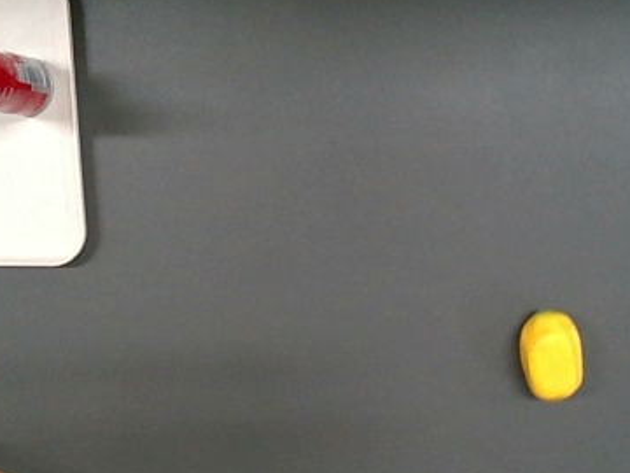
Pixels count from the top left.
Next, the distance between pixel 231,442 and pixel 277,442. Measure in mm. Number only.
45
Based on this photo, what's the distance between pixel 123,442 and pixel 426,128 (mm)? Number only.
418
Tell me how far it is between pixel 84,172 and pixel 315,20. Measure in mm. Number only.
251
How far does the camera sit from pixel 277,442 (mm)? Number only.
640
What's the distance from my viewpoint to pixel 84,172 (mm)? Number only.
636
depth from camera for pixel 123,442
Measure in mm. Number only.
661
Pixel 489,328 is how far from the camera (mm)? Number only.
602
